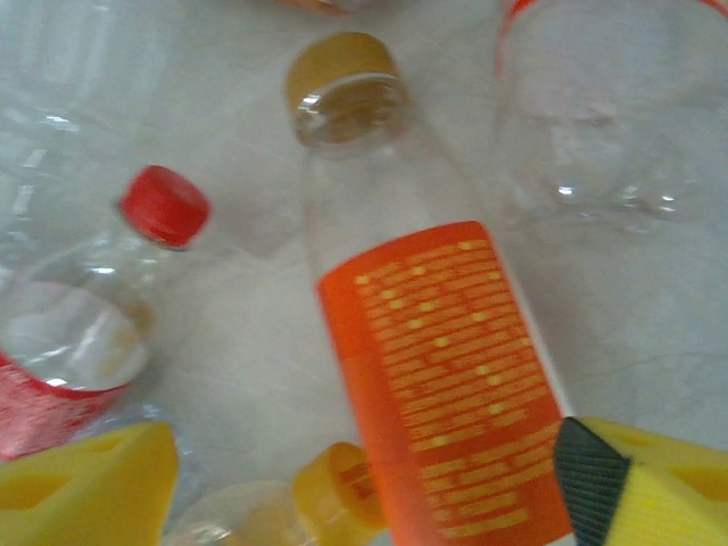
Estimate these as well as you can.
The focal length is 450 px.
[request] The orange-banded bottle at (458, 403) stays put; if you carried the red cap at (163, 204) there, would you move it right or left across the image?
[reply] Right.
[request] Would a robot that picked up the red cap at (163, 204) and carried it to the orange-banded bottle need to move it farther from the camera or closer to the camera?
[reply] Closer.
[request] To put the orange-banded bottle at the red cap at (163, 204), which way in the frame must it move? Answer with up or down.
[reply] Up.
